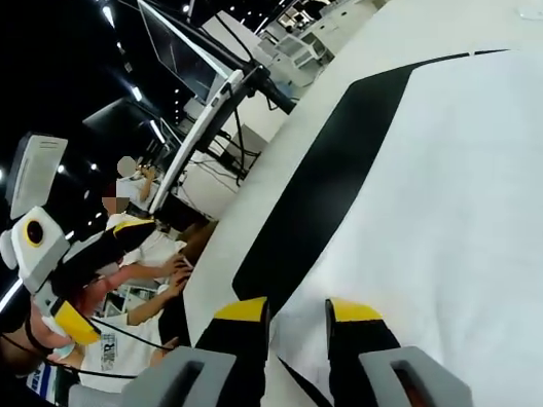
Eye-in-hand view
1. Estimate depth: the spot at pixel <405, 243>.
9.9 cm
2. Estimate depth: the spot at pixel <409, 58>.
18.7 cm
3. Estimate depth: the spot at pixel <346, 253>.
13.1 cm
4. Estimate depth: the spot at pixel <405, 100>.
15.8 cm
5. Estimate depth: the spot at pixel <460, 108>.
10.1 cm
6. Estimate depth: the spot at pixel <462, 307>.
5.6 cm
